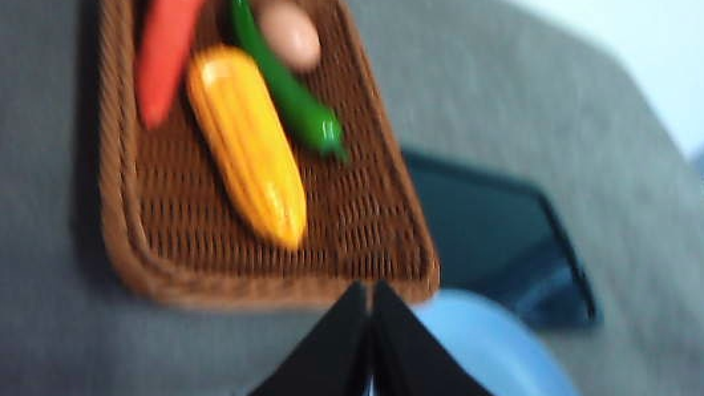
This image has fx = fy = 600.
- Hand cam up/down from the gripper axis for the carrot: up
- distance camera to the basket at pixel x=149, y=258: 10.0 inches
- the corn forward distance from tips along the gripper's pointing direction: 8.6 inches
- fingertips to the carrot along approach axis: 10.9 inches
- the carrot L-R distance from jaws: left: 4.8 inches
- required lateral move for the corn: left
- TCP lateral offset to the basket: left: 3.7 inches
